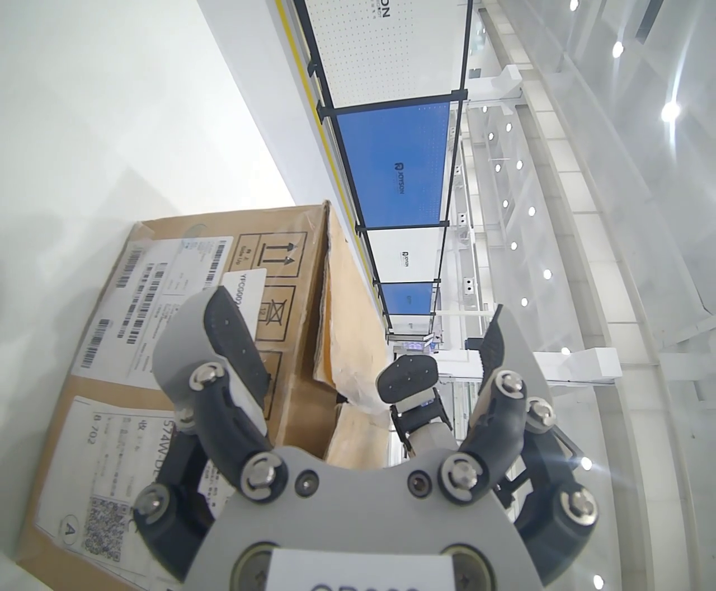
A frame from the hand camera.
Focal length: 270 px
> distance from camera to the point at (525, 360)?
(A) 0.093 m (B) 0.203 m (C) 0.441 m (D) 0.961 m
A
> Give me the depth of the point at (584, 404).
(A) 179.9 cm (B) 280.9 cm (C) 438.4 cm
C
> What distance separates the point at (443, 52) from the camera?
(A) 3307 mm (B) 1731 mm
B
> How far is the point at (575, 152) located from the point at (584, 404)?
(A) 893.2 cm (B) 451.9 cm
B
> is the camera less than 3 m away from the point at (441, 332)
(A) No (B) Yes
A
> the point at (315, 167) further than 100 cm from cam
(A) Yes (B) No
A
